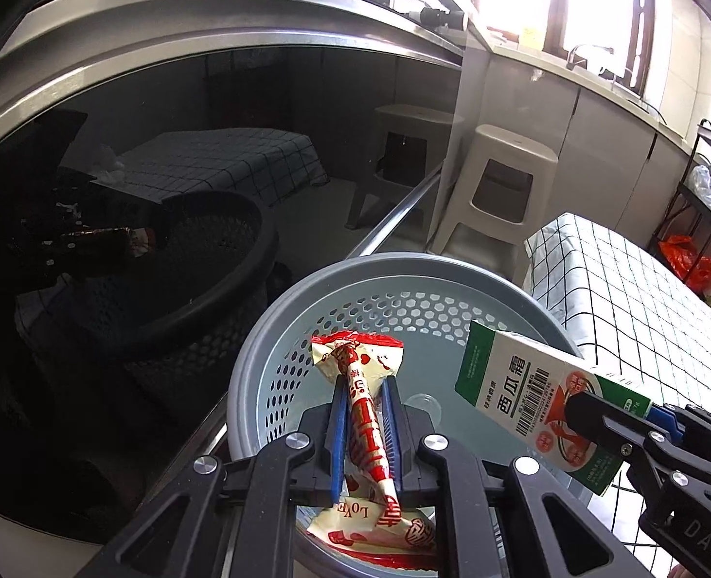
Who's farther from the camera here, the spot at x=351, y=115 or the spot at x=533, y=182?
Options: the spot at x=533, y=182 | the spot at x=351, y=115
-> the spot at x=351, y=115
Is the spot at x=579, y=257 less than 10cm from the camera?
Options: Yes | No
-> No
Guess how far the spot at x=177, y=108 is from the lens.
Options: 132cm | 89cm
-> 89cm
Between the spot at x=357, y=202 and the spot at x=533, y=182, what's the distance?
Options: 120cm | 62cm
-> 62cm
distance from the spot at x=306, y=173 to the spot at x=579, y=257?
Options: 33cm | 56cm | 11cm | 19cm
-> 56cm
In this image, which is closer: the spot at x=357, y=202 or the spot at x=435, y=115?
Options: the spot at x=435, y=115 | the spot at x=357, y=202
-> the spot at x=435, y=115
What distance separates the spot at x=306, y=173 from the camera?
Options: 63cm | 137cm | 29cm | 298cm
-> 63cm
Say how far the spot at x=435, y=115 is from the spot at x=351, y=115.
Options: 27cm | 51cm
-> 51cm
